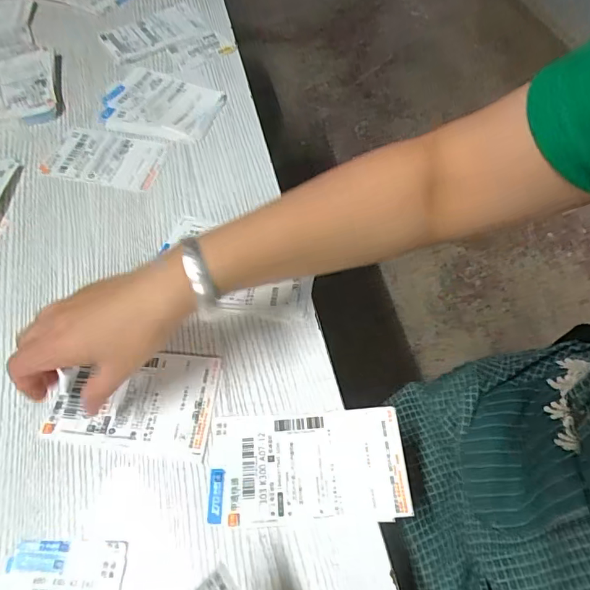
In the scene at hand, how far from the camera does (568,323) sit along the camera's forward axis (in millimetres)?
1091

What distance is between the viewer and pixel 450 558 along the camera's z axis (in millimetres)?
355

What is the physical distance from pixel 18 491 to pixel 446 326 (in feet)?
3.160

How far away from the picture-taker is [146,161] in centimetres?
49.7

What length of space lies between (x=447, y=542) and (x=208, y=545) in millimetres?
189

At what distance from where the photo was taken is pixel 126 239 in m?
0.444

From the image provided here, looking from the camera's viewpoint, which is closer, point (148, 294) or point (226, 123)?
point (148, 294)

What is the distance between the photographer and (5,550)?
0.307 m

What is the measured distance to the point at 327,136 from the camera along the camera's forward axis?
4.719 feet

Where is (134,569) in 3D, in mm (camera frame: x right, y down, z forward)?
(-107, 183, 299)

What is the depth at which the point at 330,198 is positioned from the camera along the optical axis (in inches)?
11.97

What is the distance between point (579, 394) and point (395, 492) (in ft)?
0.452

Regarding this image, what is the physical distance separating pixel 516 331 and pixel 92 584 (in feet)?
3.440

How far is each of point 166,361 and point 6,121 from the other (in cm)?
37.4

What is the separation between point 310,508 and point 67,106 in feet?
1.746

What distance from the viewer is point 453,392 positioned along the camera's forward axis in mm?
420

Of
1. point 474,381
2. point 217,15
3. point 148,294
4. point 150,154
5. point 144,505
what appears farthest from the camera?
point 217,15

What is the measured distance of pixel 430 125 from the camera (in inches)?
56.44

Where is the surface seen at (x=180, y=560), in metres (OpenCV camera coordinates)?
(-0.077, 0.177, 0.300)

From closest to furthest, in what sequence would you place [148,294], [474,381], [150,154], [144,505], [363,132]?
[148,294], [144,505], [474,381], [150,154], [363,132]

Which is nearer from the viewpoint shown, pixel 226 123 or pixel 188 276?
pixel 188 276

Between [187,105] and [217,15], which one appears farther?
[217,15]

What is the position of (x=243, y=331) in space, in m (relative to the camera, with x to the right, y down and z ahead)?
(-0.044, 0.031, 0.386)
